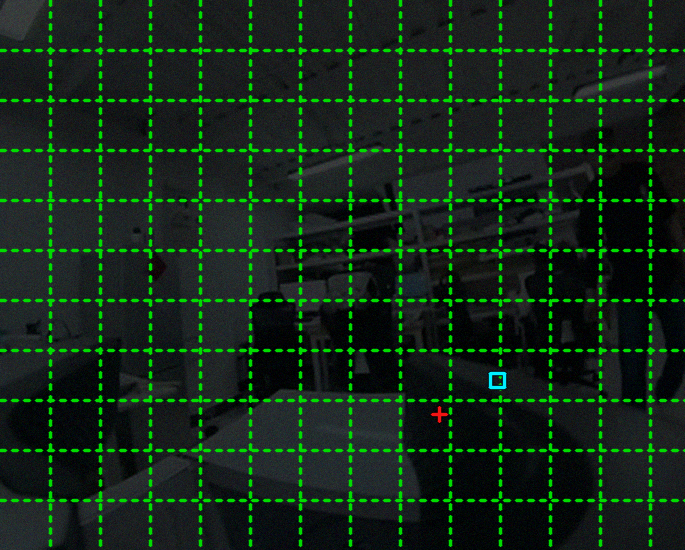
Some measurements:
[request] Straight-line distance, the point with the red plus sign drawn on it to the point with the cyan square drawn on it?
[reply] 1.6 cm
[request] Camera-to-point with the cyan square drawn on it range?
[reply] 7.4 cm
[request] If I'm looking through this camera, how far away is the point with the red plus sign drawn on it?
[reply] 7.7 cm
